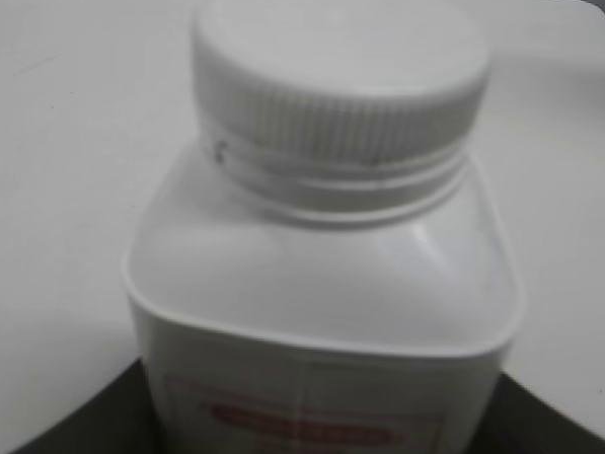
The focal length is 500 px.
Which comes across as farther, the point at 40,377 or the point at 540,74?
the point at 540,74

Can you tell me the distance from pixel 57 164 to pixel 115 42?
148 millimetres

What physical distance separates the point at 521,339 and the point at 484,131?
5.94 inches

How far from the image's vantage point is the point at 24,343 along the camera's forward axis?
5.90 inches

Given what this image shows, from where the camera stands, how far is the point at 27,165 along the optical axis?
0.218 metres

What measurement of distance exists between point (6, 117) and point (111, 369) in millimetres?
169

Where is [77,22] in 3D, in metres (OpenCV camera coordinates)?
(-0.161, -0.146, 0.352)

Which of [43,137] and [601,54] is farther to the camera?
[601,54]

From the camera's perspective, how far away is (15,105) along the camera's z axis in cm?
25.8

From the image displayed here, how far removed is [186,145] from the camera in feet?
0.785

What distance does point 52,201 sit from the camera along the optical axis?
0.201 m

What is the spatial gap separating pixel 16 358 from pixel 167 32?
26.9 centimetres

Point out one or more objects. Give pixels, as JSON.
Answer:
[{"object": "bottle", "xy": [322, 284]}]

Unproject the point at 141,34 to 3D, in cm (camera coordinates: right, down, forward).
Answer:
(-11.2, -13.4, 34.3)

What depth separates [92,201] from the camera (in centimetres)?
20.2

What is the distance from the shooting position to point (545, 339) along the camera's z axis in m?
0.175

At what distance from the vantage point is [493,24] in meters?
0.431

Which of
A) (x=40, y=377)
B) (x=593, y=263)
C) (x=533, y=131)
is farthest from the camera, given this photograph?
(x=533, y=131)
